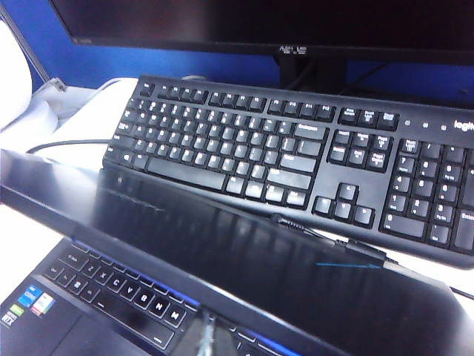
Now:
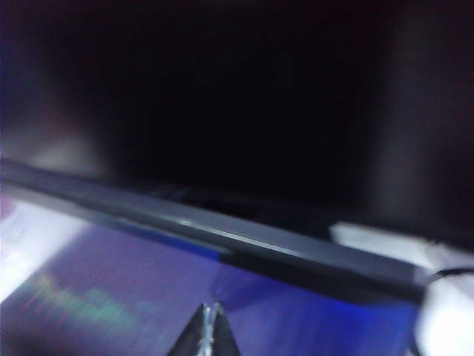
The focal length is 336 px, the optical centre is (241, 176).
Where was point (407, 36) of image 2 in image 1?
out of view
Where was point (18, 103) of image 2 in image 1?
out of view
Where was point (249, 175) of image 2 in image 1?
[369, 23]
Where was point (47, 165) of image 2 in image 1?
[170, 40]
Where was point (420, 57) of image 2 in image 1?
out of view
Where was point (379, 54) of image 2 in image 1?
out of view
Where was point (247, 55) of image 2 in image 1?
out of view
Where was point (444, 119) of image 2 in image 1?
out of view
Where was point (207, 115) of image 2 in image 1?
out of view
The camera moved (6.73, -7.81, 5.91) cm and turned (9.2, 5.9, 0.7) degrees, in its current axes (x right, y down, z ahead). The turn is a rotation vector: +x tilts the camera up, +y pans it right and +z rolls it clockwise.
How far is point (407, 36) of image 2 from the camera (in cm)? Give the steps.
In image 1: out of view, so can't triangulate
Estimated depth ≈ 15.0 cm
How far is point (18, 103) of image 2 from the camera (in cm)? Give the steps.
In image 1: out of view, so can't triangulate
Estimated depth ≈ 27.6 cm
